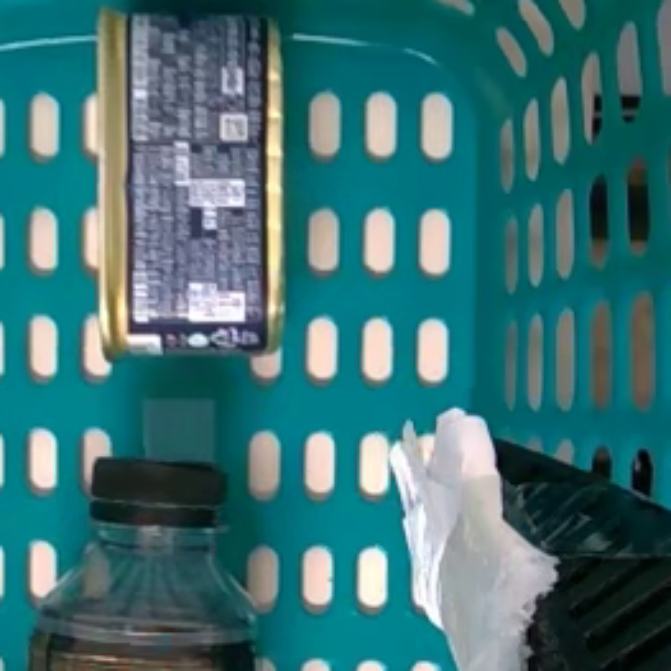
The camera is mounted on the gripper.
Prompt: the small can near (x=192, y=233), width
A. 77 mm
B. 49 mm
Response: B

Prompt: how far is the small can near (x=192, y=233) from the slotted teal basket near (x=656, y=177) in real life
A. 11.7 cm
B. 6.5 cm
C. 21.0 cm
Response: A

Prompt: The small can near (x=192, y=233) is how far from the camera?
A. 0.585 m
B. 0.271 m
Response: B

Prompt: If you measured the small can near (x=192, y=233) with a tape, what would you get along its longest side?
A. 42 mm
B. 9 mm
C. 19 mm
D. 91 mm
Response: D

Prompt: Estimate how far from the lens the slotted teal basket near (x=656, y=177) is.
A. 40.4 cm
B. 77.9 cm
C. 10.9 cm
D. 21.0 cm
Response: D

